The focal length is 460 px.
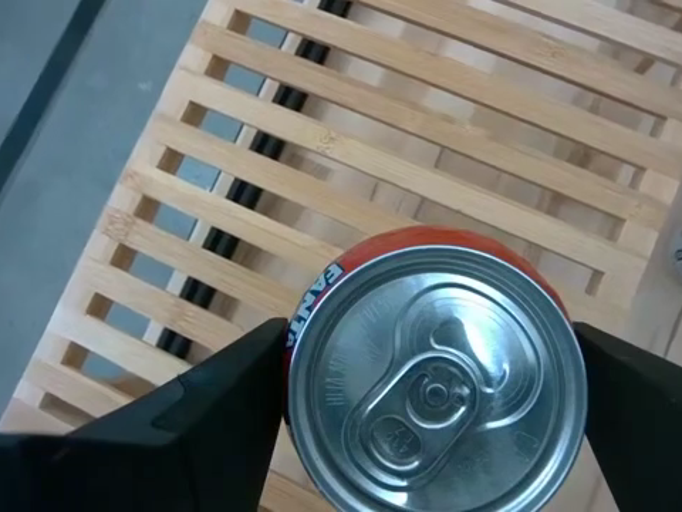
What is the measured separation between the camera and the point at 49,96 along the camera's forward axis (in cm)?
145.8

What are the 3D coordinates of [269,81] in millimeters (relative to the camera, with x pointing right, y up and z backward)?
(-36, 88, -239)

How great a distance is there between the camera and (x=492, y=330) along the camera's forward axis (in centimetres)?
8.3

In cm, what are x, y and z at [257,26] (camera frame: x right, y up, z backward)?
(-4.3, 12.0, -24.6)

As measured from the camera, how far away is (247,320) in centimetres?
22.6

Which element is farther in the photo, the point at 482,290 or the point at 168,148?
the point at 168,148

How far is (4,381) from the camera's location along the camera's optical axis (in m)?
1.38

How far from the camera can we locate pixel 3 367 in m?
1.39

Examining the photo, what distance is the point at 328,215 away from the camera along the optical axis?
22.2cm

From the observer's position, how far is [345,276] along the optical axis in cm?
8.6

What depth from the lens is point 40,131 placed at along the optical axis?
1450mm

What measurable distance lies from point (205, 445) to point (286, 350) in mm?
32

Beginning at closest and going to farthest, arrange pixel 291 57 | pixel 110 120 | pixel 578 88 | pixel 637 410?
pixel 637 410 → pixel 578 88 → pixel 291 57 → pixel 110 120

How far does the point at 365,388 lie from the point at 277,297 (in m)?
0.14

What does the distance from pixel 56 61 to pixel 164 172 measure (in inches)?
60.82

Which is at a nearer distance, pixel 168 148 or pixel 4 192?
pixel 168 148

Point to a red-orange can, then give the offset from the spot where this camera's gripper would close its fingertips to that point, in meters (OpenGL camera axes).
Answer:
[434, 377], offset (-0.004, -0.002, 0.026)
